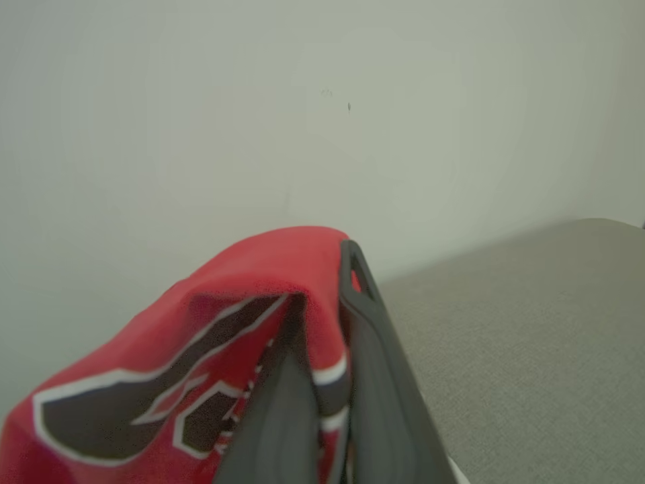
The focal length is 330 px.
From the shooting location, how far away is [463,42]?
39.6 centimetres

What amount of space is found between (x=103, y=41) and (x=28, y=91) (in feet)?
0.233

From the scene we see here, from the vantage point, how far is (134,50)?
266 millimetres

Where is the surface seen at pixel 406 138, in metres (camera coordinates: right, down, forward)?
(0.111, -0.137, 0.440)

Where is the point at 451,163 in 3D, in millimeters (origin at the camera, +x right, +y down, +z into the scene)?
(195, -119, 502)

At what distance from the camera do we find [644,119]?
677 mm

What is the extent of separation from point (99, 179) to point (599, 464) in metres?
0.461

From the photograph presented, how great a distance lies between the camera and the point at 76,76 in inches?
10.18

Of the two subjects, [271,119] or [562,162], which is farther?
[562,162]

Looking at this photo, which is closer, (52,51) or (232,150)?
(52,51)

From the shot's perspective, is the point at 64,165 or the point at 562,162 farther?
the point at 562,162

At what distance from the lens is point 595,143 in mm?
647

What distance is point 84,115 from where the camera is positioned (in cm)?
27.6

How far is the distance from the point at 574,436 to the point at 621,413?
0.056 m

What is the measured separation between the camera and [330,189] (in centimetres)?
43.3

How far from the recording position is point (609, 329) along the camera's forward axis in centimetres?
33.7

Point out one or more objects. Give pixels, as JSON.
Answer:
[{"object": "red jersey", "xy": [158, 376]}, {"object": "seat", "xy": [561, 323]}]

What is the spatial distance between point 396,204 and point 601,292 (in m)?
0.275
